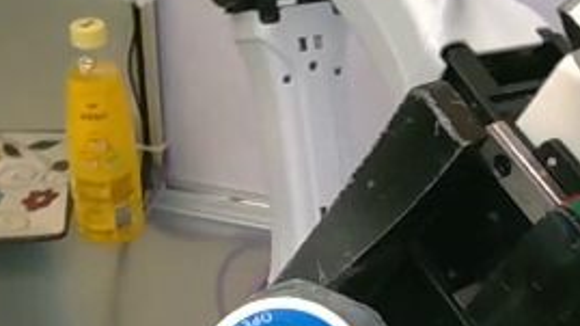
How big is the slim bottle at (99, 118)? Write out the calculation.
True span ~ 22.4 cm
Endpoints: (90, 17), (112, 243)
Apparent span = sqrt((112 - 90)**2 + (243 - 17)**2) = 227 px
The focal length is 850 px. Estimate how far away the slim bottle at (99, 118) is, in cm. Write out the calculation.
Depth = focal length * true span / apparent span = 850 * 22.4 / 227 = 83.9 cm
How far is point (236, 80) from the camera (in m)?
0.854
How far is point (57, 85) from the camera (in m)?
0.937
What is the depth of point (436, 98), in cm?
21.0
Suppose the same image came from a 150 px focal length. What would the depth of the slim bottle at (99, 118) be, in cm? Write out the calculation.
Depth = focal length * true span / apparent span = 150 * 22.4 / 227 = 14.8 cm
